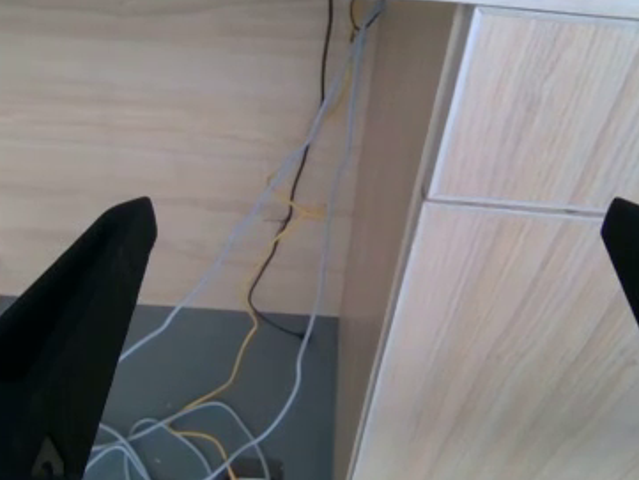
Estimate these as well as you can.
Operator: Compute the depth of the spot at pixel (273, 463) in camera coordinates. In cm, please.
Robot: 111.9 centimetres.
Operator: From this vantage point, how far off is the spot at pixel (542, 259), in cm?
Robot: 35.6 centimetres.
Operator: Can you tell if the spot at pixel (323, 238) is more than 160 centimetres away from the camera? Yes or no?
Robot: No.
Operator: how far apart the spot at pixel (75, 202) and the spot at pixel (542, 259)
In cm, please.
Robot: 97.2 centimetres.
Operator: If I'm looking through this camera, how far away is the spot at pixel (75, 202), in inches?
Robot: 44.3 inches.
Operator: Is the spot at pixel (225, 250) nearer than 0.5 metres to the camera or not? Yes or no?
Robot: No.
